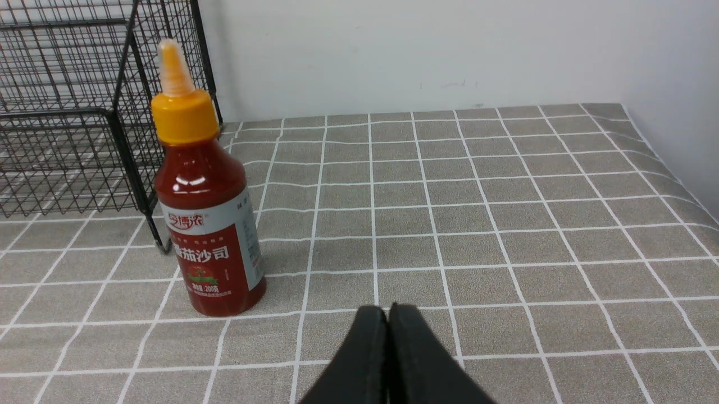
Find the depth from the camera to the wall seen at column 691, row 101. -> 23.5 inches, roughly.
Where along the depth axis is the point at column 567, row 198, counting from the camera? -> Around 17.7 inches.
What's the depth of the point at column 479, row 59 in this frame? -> Around 22.2 inches.
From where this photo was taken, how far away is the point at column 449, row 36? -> 21.5 inches or so.
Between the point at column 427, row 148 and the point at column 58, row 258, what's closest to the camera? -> The point at column 58, row 258.
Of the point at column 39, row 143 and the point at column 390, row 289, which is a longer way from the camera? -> That would be the point at column 39, row 143.
